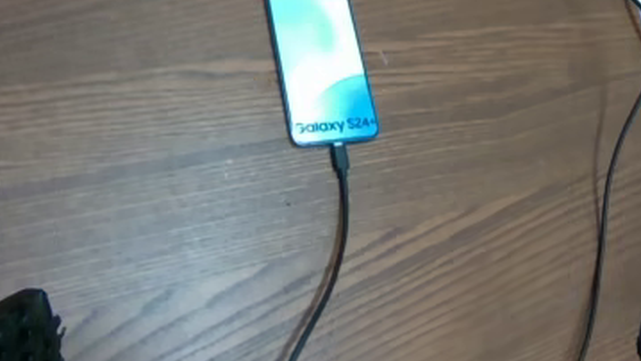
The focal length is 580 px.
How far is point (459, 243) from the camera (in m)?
0.48
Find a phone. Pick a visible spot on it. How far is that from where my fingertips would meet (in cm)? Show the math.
Where the fingertips would meet: pixel (334, 323), depth ≈ 9.5 cm
Phone: pixel (329, 106), depth ≈ 47.6 cm
Ahead = object depth − fingertip depth = 47.6 − 9.5 = 38.1 cm
Right of the fingertips ≈ -0.8 cm
Down from the fingertips ≈ -4.3 cm
Straight-line distance = √(ahead² + right² + down²) = √(38.1² + (-0.8)² + (-4.3)²) = 38.4 cm
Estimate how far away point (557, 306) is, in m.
0.49
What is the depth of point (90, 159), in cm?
40.5
